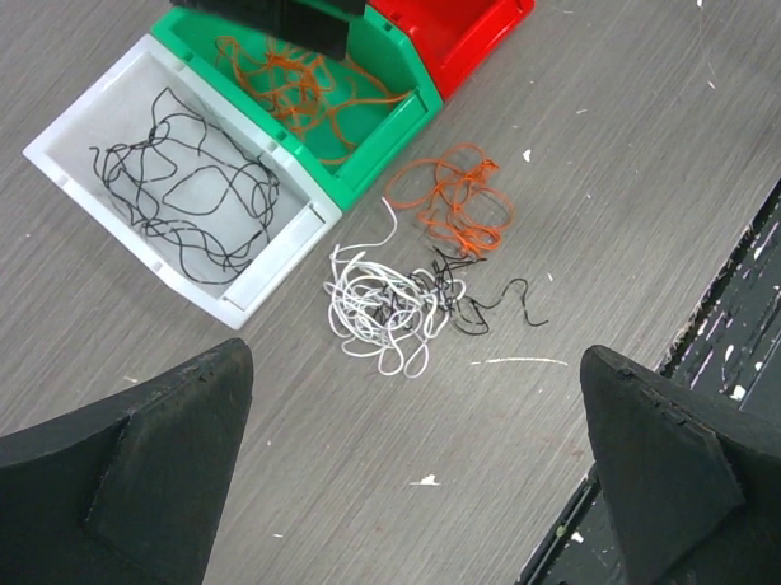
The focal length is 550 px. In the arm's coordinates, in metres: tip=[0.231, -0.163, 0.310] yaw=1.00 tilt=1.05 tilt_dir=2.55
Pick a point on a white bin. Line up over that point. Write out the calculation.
White bin: at (107, 120)
Where the gripper would land: (405, 371)
Gap right in the image ≈ -0.216 m
Gap up in the image ≈ 0.176 m
Image right, in the arm's axes = (cos(yaw), sin(yaw)) = (cos(1.00), sin(1.00)) = (0.540, 0.841)
Image up, in the arm's axes = (-sin(yaw), cos(yaw)) = (-0.841, 0.540)
Move = gap right × image right + gap up × image up = -0.216 × (0.540, 0.841) + 0.176 × (-0.841, 0.540) = (-0.265, -0.087) m
Goal = tip + move = (0.231, -0.163) + (-0.265, -0.087) = (-0.034, -0.250) m
Length of the move = √((-0.265)² + (-0.087)²) = 0.279 m
Lined up before the move (within 0.02 m)? 0.279 ≥ 0.02, so no
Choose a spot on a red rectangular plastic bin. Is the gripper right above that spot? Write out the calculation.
Red rectangular plastic bin: at (458, 12)
Where the gripper would land: (405, 371)
Gap right in the image ≈ 0.044 m
Gap up in the image ≈ 0.313 m
Image right, in the arm's axes = (cos(yaw), sin(yaw)) = (cos(1.00), sin(1.00)) = (0.540, 0.841)
Image up, in the arm's axes = (-sin(yaw), cos(yaw)) = (-0.841, 0.540)
Move = gap right × image right + gap up × image up = 0.044 × (0.540, 0.841) + 0.313 × (-0.841, 0.540) = (-0.239, 0.206) m
Goal = tip + move = (0.231, -0.163) + (-0.239, 0.206) = (-0.008, 0.043) m
Length of the move = √((-0.239)² + 0.206²) = 0.316 m
Lined up (within 0.02 m)? 0.316 ≥ 0.02, so no
